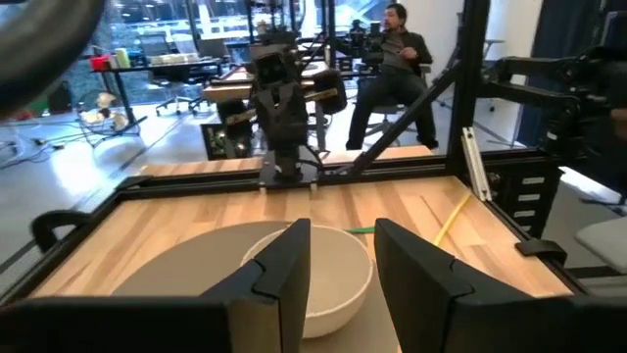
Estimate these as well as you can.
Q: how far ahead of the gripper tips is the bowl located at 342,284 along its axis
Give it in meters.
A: 0.215
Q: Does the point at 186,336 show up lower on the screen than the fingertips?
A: yes
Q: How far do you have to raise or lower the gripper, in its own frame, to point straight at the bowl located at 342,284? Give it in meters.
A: 0.191 down
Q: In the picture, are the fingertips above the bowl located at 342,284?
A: yes
